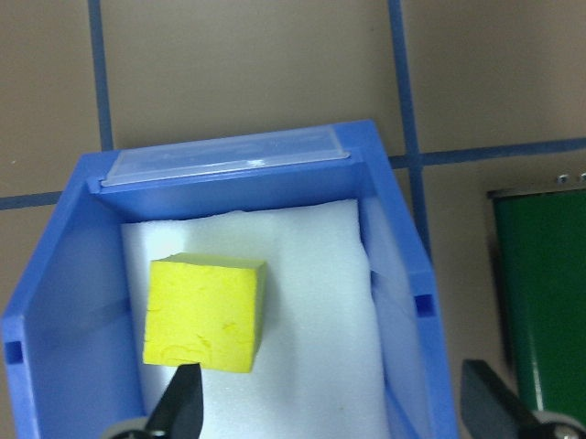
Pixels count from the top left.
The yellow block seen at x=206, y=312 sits 23.8 centimetres from the camera.
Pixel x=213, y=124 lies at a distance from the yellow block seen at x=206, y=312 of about 15.9 centimetres.
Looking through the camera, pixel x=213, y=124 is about 33.3 centimetres away.
